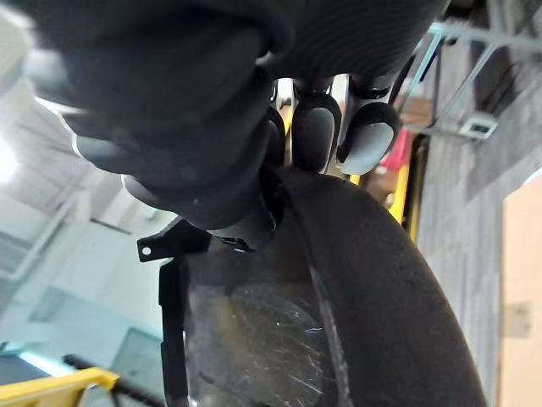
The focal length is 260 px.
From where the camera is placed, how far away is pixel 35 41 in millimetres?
38

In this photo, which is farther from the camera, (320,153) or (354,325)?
(320,153)

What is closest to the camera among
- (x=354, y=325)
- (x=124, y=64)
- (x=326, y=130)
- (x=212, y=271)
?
(x=124, y=64)

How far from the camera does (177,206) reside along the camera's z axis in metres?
0.07

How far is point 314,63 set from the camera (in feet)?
0.21

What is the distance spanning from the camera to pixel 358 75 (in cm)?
7.5

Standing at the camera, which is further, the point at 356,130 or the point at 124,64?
the point at 356,130

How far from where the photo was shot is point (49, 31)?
35mm

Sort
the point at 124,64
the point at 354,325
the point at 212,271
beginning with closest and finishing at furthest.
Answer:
the point at 124,64
the point at 354,325
the point at 212,271

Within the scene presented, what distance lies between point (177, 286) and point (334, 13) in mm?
166

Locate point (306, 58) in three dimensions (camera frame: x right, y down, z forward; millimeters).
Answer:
(10, -37, 63)

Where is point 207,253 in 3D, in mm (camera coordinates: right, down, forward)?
(-35, 25, 156)

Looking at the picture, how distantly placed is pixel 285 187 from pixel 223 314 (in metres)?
0.09

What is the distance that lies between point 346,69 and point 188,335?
0.17 meters

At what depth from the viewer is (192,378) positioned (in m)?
0.18

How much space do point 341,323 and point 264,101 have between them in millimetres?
55

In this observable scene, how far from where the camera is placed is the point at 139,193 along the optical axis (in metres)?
0.06

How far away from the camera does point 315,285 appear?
2.71 inches

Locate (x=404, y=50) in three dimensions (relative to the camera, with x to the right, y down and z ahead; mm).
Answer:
(36, -41, 66)

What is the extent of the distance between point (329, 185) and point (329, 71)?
1.37 inches

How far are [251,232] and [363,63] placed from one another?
6.1 cm

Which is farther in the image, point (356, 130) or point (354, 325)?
point (356, 130)

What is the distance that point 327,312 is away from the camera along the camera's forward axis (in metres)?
0.06
